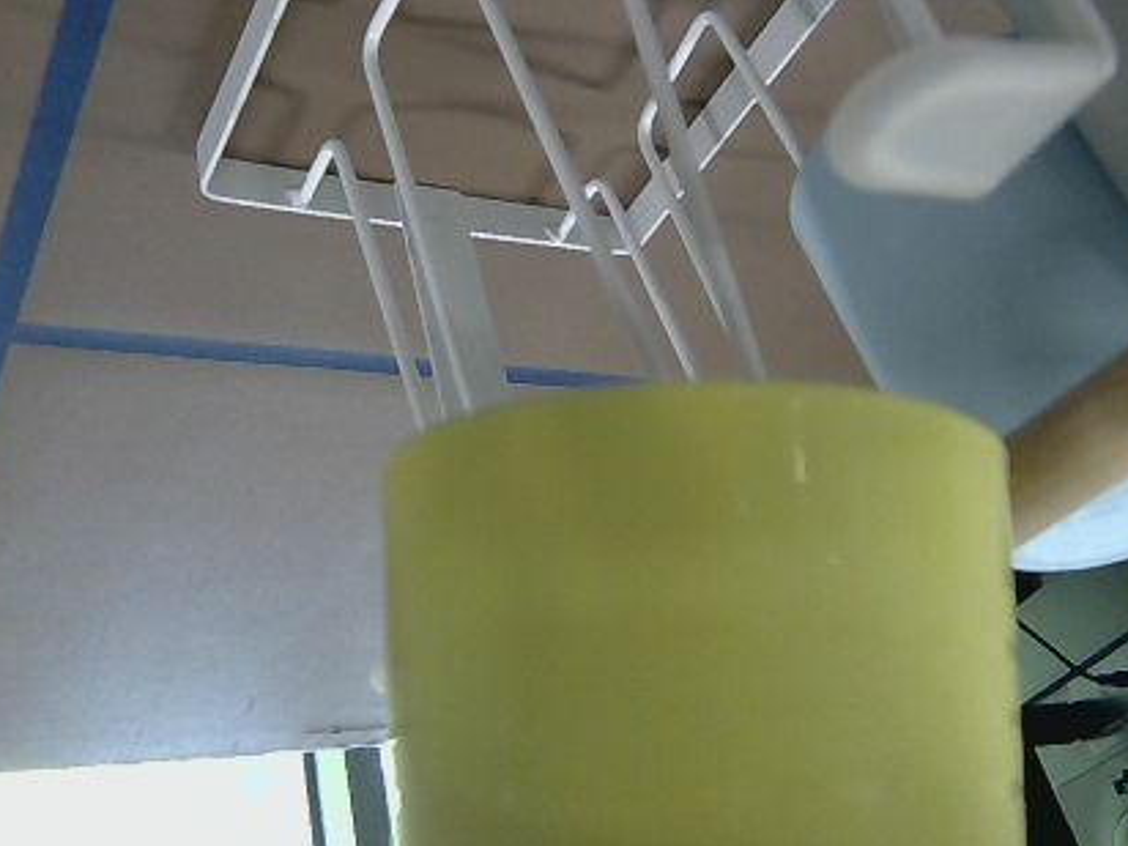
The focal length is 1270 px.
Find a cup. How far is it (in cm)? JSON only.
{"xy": [705, 680], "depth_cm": 10.6}
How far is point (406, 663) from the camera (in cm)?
12.3
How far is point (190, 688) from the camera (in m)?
0.621
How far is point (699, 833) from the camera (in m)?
0.105
